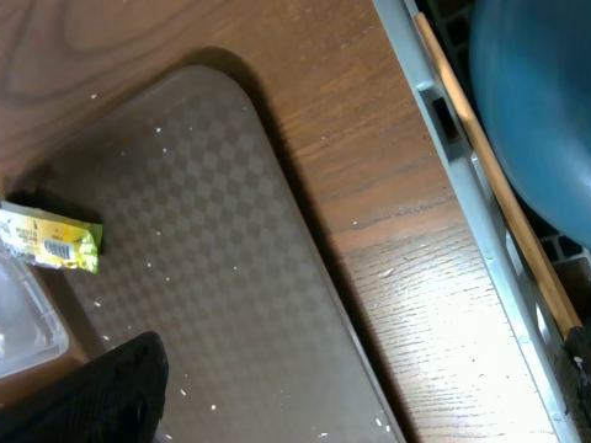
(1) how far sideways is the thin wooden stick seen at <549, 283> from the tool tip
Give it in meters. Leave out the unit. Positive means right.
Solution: 0.093
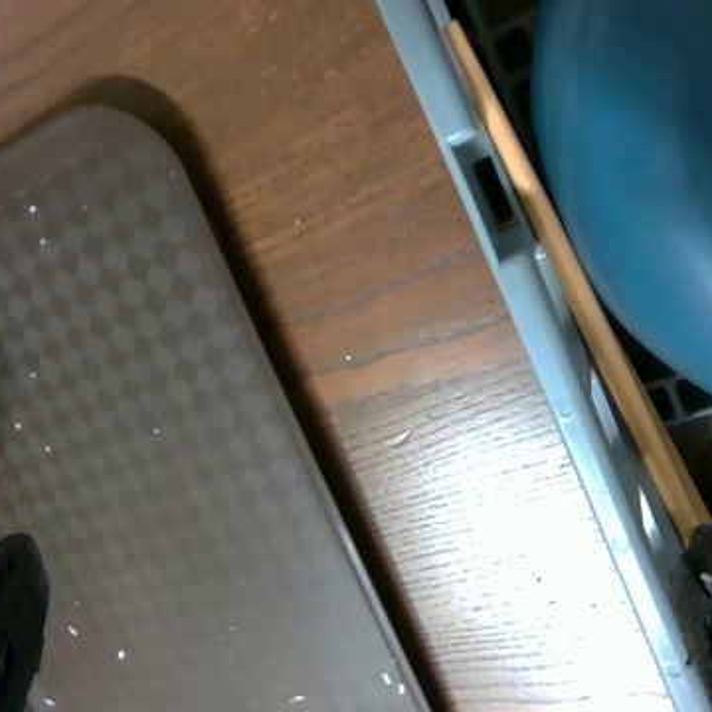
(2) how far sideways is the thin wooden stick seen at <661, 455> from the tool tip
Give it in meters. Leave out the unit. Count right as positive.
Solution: 0.093
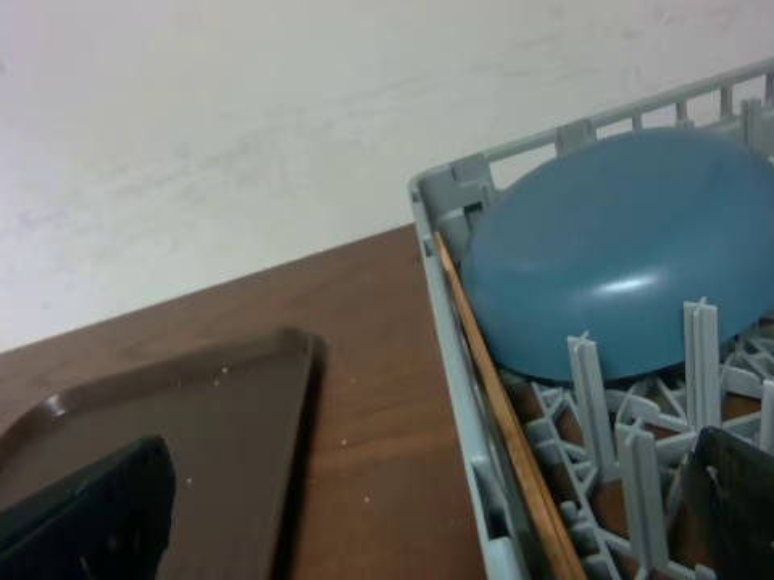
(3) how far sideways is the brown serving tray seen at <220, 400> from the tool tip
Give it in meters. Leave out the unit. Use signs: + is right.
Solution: -0.167
